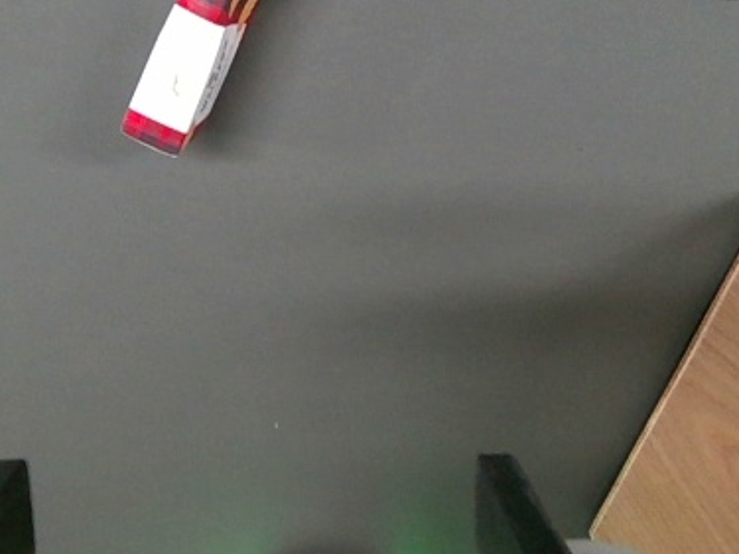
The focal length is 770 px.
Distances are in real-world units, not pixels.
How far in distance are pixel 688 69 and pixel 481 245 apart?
8.08 inches

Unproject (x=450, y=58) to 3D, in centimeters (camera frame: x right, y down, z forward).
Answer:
(6.1, -16.6, 57.5)

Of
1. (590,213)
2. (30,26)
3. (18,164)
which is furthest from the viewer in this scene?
(590,213)

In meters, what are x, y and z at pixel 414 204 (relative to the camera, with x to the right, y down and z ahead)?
(0.036, -0.059, 0.617)

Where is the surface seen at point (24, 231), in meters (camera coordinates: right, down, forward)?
(-0.283, -0.037, 0.605)

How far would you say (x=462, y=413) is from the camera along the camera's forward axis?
69.2 cm

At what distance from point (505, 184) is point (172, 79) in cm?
27.6

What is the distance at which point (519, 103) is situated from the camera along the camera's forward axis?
23.29 inches

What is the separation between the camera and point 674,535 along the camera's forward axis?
2.033 feet

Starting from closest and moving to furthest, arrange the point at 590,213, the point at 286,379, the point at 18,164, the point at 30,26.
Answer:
the point at 30,26 → the point at 18,164 → the point at 590,213 → the point at 286,379

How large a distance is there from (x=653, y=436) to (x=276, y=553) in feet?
1.170

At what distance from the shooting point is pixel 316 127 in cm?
58.8

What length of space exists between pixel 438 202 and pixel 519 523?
0.504 meters

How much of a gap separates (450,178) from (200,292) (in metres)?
0.227

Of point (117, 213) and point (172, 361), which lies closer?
point (117, 213)

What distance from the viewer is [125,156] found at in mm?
587

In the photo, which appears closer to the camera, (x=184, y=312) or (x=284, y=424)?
(x=184, y=312)

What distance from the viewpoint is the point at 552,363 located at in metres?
0.679

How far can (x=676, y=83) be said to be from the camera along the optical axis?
594 millimetres

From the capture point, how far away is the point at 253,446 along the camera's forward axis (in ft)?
2.277

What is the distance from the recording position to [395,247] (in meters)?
0.630

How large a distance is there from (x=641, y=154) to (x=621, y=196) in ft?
0.117

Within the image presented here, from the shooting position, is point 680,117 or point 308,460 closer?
point 680,117
